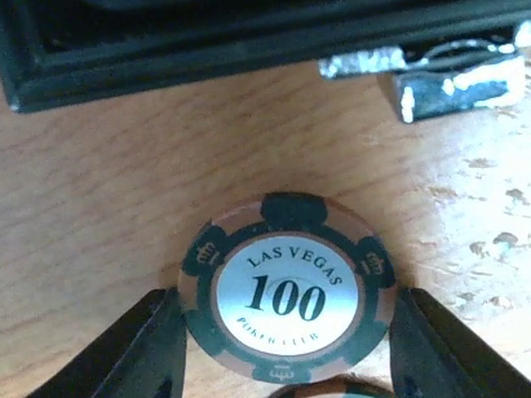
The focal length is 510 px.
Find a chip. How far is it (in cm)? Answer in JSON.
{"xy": [288, 288], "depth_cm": 9.0}
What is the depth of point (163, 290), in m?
0.09
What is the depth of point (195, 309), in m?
0.09
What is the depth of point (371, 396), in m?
0.10
